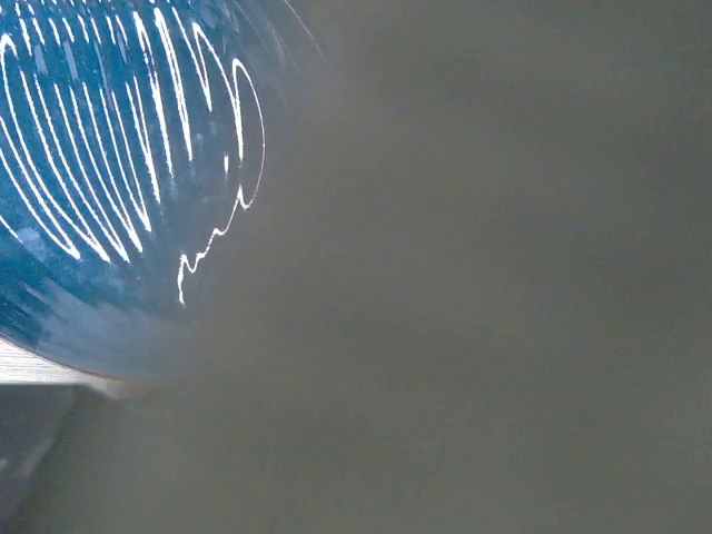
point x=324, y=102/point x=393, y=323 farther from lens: point x=393, y=323
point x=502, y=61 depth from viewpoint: 16.5 centimeters
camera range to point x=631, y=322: 23.4 centimeters
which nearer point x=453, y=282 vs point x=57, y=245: point x=57, y=245
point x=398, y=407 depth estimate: 20.6 centimeters
